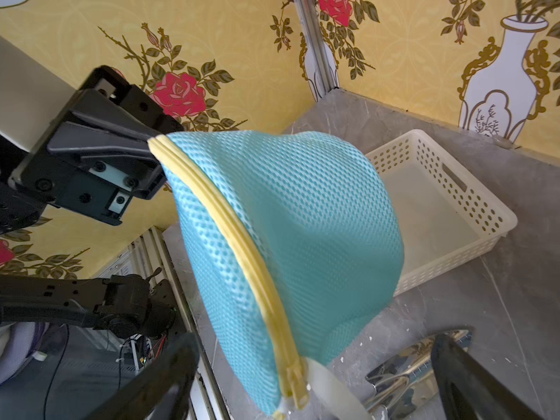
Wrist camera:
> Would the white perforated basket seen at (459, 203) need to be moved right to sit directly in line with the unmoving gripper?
No
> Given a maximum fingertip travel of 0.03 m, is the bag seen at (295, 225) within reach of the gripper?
No
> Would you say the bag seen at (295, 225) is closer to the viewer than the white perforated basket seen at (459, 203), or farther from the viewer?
Closer
